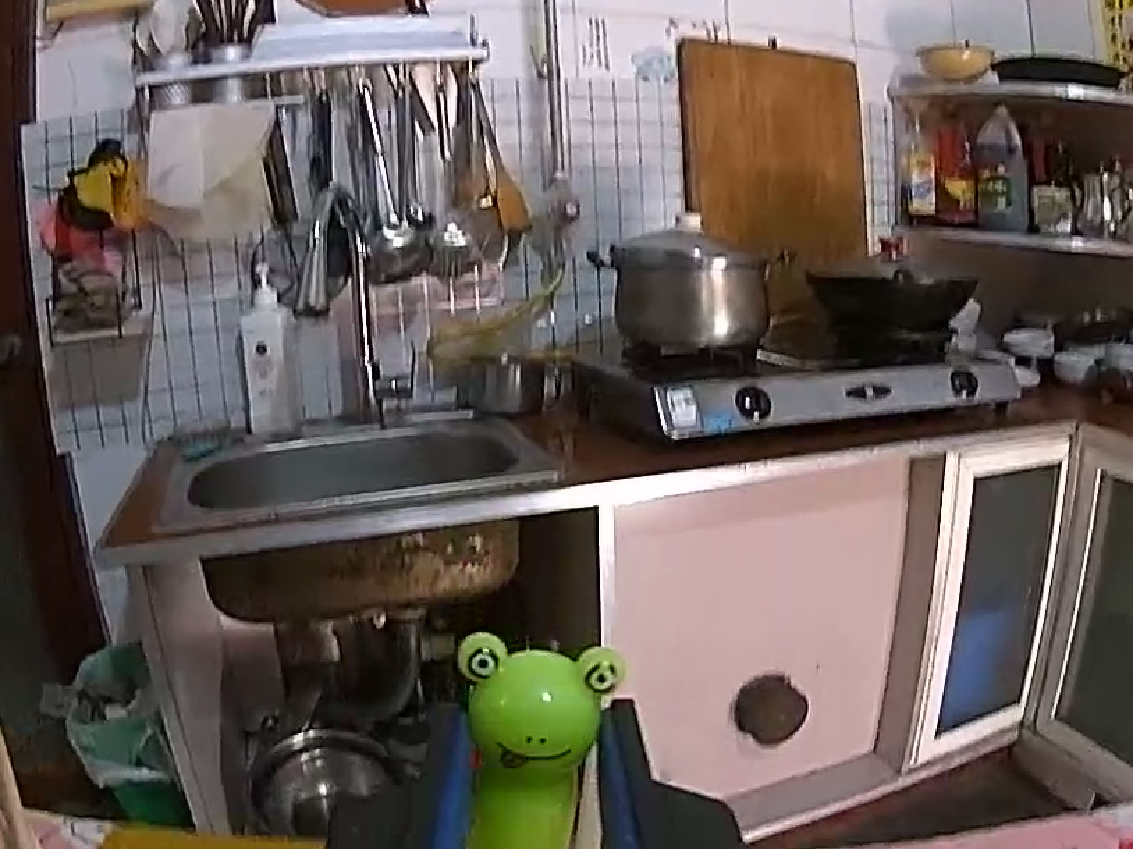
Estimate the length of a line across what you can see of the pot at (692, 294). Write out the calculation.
Real size ≈ 24.8 cm
Edges: (617, 322), (766, 260)
Apparent size = sqrt((766 - 617)^2 + (322 - 260)^2) = 161 px
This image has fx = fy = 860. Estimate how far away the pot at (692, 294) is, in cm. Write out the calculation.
Depth = focal length * real size / apparent size = 860 * 24.8 / 161 = 132.5 cm
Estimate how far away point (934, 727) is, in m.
1.381
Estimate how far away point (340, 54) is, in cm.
126.1
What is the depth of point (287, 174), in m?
1.303
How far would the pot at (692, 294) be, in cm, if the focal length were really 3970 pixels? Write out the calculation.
Depth = focal length * real size / apparent size = 3970 * 24.8 / 161 = 611.5 cm
